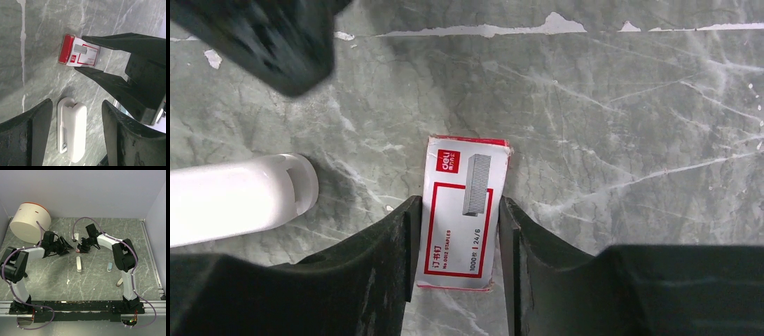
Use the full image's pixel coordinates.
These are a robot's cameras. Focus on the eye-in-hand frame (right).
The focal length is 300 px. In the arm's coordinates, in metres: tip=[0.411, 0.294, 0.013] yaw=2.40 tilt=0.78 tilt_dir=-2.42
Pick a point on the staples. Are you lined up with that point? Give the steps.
Staples: at (467, 213)
Going straight down, the gripper lands at: (460, 204)
Gap right in the picture ~ 0.002 m
Gap up in the picture ~ -0.002 m
Picture right, in the arm's axes = (cos(yaw), sin(yaw)) = (cos(2.40), sin(2.40)) = (-0.737, 0.675)
Picture up, in the arm's axes = (-sin(yaw), cos(yaw)) = (-0.675, -0.737)
Move = gap right * picture right + gap up * picture up = 0.002 * (-0.737, 0.675) + (-0.002) * (-0.675, -0.737) = (0.000, 0.003) m
Target = tip + move = (0.411, 0.294) + (0.000, 0.003) = (0.411, 0.297) m
Distance to move = sqrt(0.000**2 + 0.003**2) = 0.003 m
Lined up (within 0.02 m)? 0.003 < 0.02, so yes
